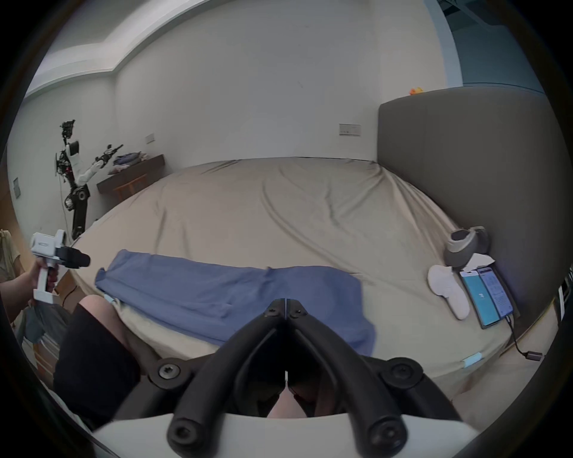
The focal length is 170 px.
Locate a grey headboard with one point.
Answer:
[465, 170]

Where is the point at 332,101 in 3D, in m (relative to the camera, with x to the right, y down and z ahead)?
(0.368, -1.026, 1.072)

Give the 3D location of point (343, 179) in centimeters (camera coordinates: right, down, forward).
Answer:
(29.0, -25.1, 80.2)

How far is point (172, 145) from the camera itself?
1436 mm

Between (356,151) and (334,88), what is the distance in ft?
1.84

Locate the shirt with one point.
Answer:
(216, 289)

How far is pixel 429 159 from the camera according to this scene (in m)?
0.52

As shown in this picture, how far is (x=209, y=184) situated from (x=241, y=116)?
80.0 cm

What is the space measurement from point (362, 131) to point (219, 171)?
118.6 centimetres

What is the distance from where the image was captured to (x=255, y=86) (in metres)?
1.07

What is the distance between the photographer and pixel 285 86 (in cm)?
105.2

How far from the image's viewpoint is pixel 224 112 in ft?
4.01

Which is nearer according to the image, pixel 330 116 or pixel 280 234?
pixel 280 234

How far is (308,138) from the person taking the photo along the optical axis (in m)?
1.28

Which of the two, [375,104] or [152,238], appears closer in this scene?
[152,238]

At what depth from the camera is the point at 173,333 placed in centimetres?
21.5

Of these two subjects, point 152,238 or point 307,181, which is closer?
point 152,238

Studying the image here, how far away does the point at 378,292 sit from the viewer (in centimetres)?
26.7

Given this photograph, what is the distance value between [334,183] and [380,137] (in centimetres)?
80.0
